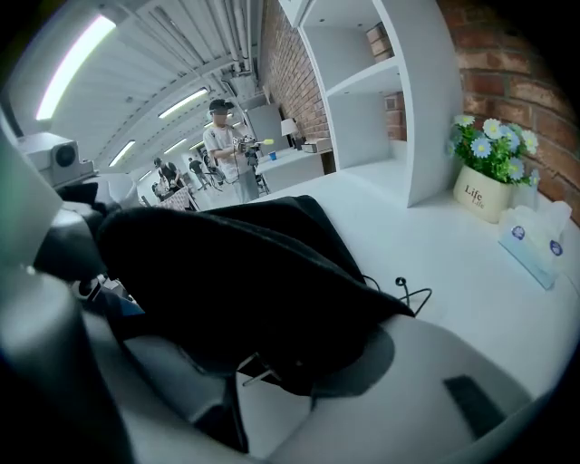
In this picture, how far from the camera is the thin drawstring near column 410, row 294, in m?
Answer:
0.119 metres.
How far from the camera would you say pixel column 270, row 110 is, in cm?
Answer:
175.9 centimetres.
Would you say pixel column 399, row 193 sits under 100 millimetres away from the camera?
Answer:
No.
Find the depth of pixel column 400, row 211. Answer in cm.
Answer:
21.8 centimetres.
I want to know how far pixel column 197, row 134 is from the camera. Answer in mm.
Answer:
3367 millimetres.
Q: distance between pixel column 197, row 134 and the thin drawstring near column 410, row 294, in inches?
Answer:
215.2 inches.
